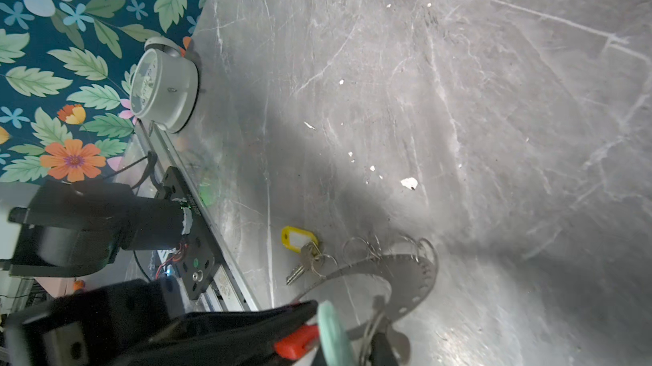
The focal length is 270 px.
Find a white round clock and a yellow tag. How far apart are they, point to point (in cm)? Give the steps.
White round clock: at (162, 85), depth ≈ 38.9 cm
Yellow tag: at (298, 237), depth ≈ 26.1 cm
Offset across the image ≈ 29.1 cm
Depth offset = 38.9 - 26.1 = 12.8 cm
Straight-line distance = sqrt(offset across the image^2 + depth offset^2) = sqrt(29.1^2 + 12.8^2) = 31.8 cm
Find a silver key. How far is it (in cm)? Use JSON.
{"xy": [306, 263], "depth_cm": 25.4}
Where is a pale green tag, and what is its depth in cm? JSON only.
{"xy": [338, 347], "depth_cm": 7.8}
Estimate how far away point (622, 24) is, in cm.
15.0
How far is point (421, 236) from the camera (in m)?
0.197
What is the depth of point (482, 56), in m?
0.190
